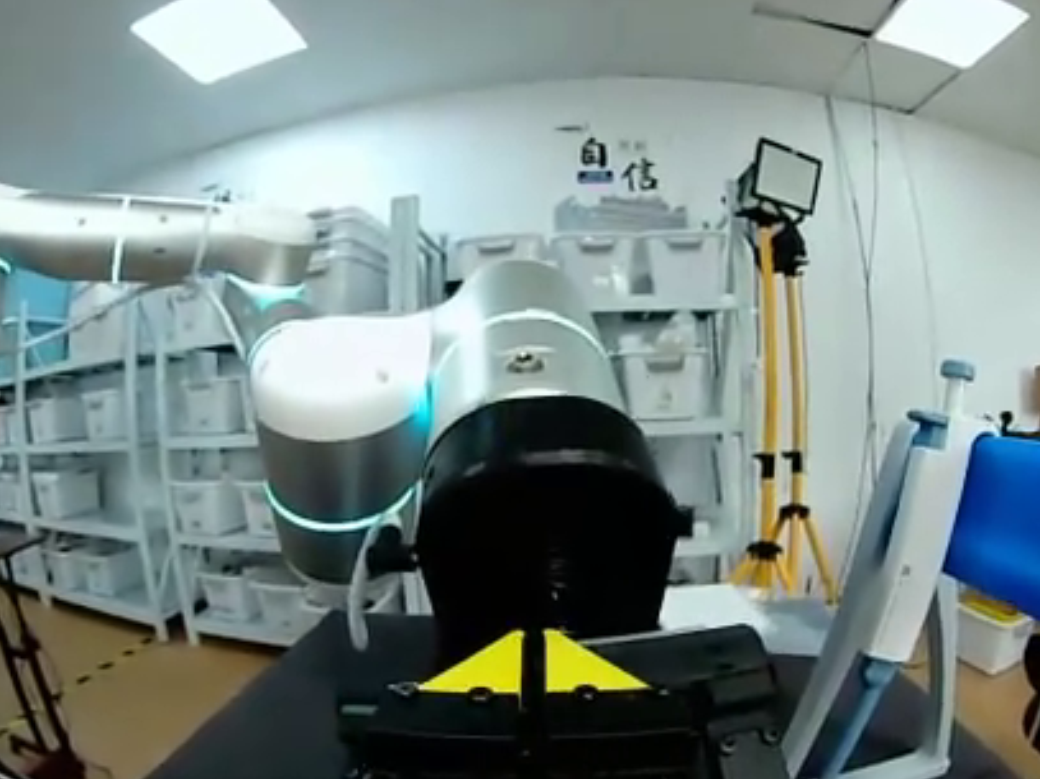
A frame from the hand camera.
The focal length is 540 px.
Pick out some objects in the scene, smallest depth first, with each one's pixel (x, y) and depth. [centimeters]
- yellow tripod: [775, 560], 161.3 cm
- white storage bin: [665, 374], 169.5 cm
- white storage bin: [688, 264], 172.4 cm
- white storage bin: [468, 256], 177.0 cm
- white storage bin: [601, 266], 177.6 cm
- white storage bin: [346, 277], 183.4 cm
- white storage bin: [279, 596], 191.8 cm
- white storage bin: [200, 506], 192.8 cm
- white storage bin: [259, 514], 194.1 cm
- white storage bin: [208, 407], 195.5 cm
- white storage bin: [228, 593], 202.1 cm
- white storage bin: [111, 568], 212.0 cm

